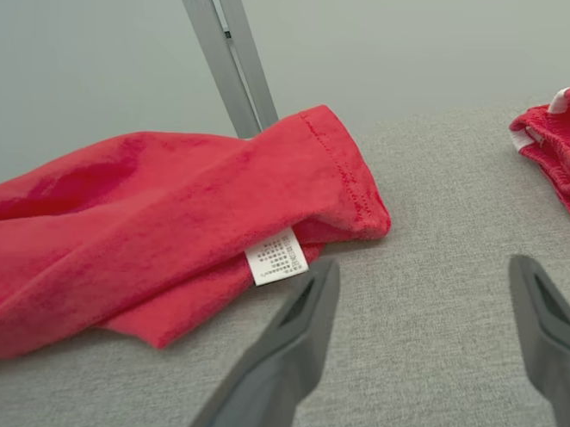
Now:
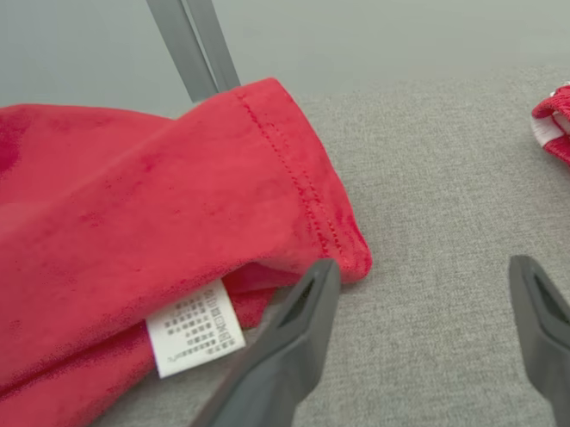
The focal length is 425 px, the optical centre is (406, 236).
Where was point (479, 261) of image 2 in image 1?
[468, 226]
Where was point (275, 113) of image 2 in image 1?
[325, 126]
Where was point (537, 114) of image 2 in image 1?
[513, 127]
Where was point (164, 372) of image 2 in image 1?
[258, 282]
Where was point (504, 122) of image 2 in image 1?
[493, 138]
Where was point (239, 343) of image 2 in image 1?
[305, 267]
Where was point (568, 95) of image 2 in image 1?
[535, 113]
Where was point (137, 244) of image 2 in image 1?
[241, 204]
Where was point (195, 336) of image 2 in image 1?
[276, 262]
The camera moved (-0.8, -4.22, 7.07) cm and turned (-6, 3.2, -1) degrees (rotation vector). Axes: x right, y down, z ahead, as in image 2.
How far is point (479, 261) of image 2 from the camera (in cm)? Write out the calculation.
In image 1: (468, 226)
Lens distortion: small
With the camera's turn undone = (468, 226) rotated by (6, -3.2, 1) degrees = (445, 182)
Disparity in y = 182 − 261 = -79 px
Pixels from centre = 182 − 236 = -54 px
Depth = (focal length × move down − pixels from centre × move ahead) ÷ disparity = (425 × (-4.22) − (-54) × 7.07) ÷ (-79) = (-1793.5 − (-381.78)) ÷ (-79) = -1411.72 ÷ (-79) = 17.9 cm
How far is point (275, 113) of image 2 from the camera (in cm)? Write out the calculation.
In image 1: (325, 126)
Lens distortion: small
With the camera's turn undone = (325, 126) rotated by (6, -3.2, 1) degrees = (299, 74)
Disparity in y = 74 − 113 = -39 px
Pixels from centre = 74 − 236 = -162 px
Depth = (focal length × move down − pixels from centre × move ahead) ÷ disparity = (425 × (-4.22) − (-162) × 7.07) ÷ (-39) = (-1793.5 − (-1145.34)) ÷ (-39) = -648.16 ÷ (-39) = 16.6 cm
